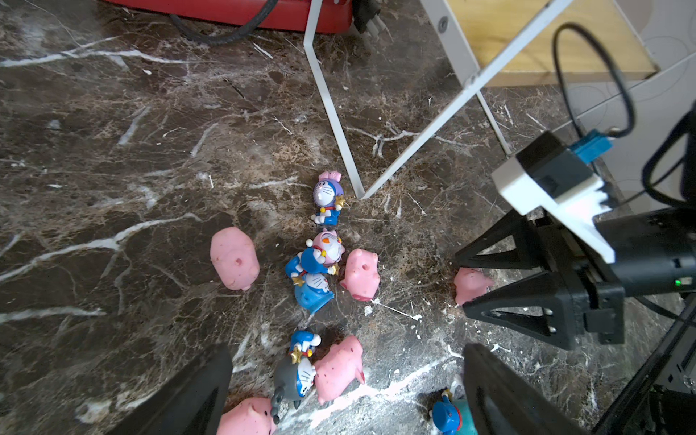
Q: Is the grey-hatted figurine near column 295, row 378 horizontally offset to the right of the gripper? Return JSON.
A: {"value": false}
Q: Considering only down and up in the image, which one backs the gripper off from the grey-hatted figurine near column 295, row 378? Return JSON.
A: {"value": "up"}
